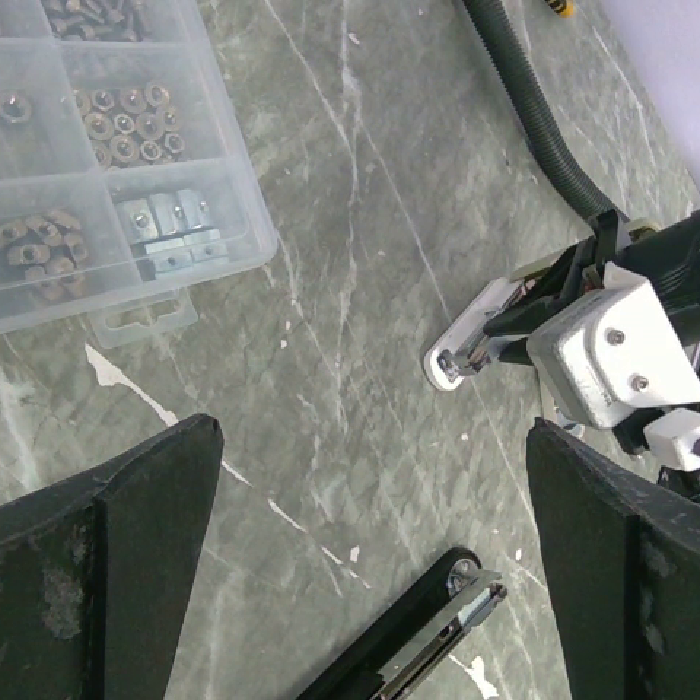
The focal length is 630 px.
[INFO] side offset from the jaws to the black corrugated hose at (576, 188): Right: 152 millimetres.
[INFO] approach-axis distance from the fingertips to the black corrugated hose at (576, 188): 357 millimetres.
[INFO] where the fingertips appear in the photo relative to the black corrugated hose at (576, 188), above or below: Below.
